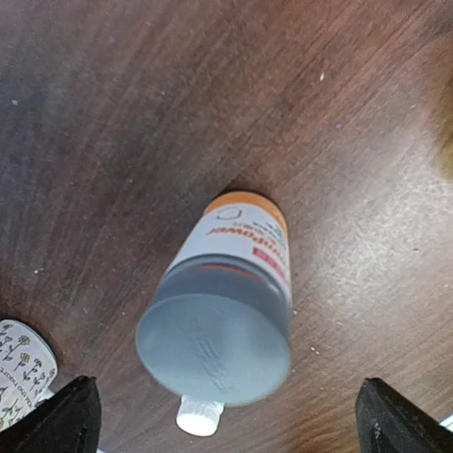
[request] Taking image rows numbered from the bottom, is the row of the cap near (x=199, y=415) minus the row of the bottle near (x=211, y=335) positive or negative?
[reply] negative
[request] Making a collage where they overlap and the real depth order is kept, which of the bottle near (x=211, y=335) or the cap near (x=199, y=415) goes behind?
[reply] the cap
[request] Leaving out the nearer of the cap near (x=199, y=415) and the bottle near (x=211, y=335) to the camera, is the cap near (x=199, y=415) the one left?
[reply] yes
